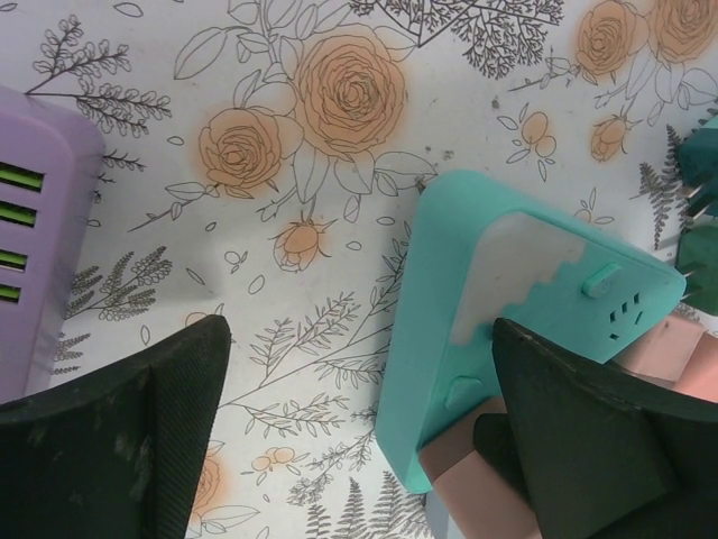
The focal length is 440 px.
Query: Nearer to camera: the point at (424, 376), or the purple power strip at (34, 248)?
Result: the purple power strip at (34, 248)
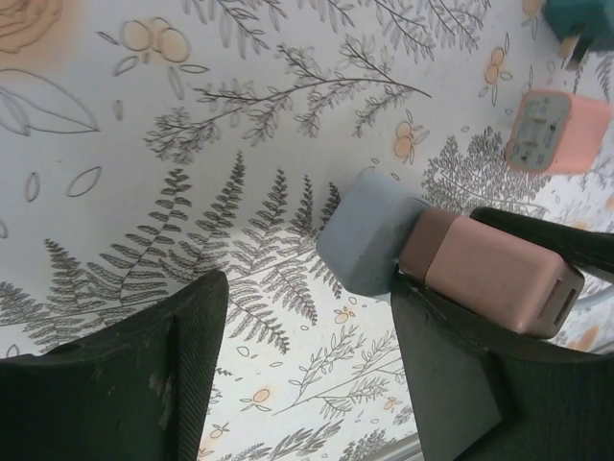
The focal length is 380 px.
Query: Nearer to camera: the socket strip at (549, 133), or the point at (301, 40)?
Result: the point at (301, 40)
